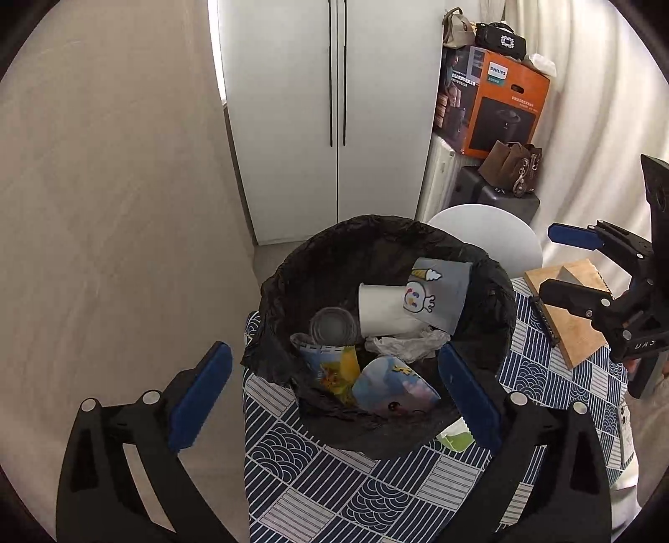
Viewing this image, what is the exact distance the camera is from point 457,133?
37.65 inches

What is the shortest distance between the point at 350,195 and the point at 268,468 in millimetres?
1324

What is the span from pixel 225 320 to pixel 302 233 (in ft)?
2.77

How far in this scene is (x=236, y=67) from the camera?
2.522 ft

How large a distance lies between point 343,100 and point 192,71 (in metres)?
0.67

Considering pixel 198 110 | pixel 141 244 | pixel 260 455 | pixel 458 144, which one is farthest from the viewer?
pixel 458 144

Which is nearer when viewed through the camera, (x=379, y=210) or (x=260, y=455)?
(x=260, y=455)

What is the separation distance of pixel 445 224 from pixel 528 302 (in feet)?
0.84

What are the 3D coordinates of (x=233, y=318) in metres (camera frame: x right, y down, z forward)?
(-0.375, 0.175, 0.898)

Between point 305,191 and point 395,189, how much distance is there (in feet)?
1.66

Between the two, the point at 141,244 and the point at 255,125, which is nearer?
the point at 141,244

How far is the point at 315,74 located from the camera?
0.86 m

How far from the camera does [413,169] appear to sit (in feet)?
4.24

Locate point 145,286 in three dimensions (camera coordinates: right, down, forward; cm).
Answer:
(-35.6, 2.8, 39.3)

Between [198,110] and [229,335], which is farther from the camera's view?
[229,335]

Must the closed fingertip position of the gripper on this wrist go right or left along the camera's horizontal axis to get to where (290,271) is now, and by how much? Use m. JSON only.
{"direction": "left", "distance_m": 0.044}

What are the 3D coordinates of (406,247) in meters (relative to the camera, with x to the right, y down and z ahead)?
(0.092, -0.030, 0.319)

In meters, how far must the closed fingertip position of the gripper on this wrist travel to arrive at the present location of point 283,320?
0.11

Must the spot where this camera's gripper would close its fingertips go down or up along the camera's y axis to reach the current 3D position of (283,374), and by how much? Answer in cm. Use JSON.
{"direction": "down", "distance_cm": 4.6}

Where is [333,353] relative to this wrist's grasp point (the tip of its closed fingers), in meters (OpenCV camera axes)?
(-0.001, 0.053, 0.137)

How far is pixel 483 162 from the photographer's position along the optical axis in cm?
93.1

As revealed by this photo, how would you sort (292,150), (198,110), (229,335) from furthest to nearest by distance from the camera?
(292,150)
(229,335)
(198,110)

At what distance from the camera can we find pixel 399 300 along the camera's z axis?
310mm

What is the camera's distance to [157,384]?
37.1 centimetres

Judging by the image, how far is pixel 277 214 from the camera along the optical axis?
1.41m

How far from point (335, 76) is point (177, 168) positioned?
2.575 ft

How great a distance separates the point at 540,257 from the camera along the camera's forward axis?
20.23 inches
